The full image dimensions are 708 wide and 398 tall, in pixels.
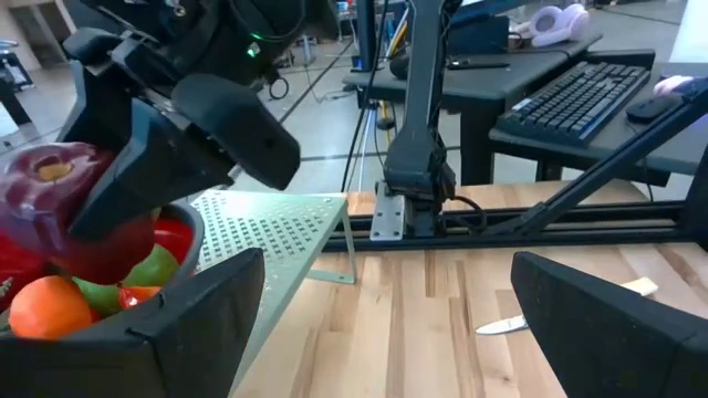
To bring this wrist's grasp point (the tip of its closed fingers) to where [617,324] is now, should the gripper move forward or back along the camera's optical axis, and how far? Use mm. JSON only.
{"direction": "back", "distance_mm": 40}

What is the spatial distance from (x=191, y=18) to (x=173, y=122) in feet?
0.210

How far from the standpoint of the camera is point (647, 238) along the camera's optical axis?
0.485m

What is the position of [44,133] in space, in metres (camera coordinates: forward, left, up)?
(3.905, 3.444, 0.763)

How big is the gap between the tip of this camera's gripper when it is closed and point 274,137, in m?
0.091

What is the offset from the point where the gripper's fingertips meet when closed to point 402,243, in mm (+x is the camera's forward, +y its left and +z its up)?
(433, -58, -44)

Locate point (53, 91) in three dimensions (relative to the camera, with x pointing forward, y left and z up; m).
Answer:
(4.857, 4.163, 1.525)

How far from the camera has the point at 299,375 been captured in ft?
1.291

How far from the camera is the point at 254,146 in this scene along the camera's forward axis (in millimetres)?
162

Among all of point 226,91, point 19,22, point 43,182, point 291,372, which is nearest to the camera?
point 226,91

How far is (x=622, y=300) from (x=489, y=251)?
0.467 metres

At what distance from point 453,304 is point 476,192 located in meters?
0.265

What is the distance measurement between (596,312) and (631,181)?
0.678 meters

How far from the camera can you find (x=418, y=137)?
47.1 cm

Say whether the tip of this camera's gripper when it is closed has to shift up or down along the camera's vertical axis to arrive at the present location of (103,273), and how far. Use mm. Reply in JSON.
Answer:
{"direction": "down", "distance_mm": 22}

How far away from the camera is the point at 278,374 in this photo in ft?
1.306

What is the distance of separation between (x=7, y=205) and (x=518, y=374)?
421mm

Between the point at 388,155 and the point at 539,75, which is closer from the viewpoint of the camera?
the point at 388,155

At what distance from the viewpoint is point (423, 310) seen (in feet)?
1.466

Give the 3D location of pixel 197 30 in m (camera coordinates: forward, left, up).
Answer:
(0.192, 0.086, 0.093)

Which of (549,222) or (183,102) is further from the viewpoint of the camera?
(549,222)

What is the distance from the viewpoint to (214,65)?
20.1 centimetres

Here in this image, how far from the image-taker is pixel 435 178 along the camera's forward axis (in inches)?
18.93

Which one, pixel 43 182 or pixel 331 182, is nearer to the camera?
pixel 43 182

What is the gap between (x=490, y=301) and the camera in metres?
0.442

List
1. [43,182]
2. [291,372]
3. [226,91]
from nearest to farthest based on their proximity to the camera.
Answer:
1. [226,91]
2. [43,182]
3. [291,372]

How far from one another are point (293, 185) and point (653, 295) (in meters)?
2.291
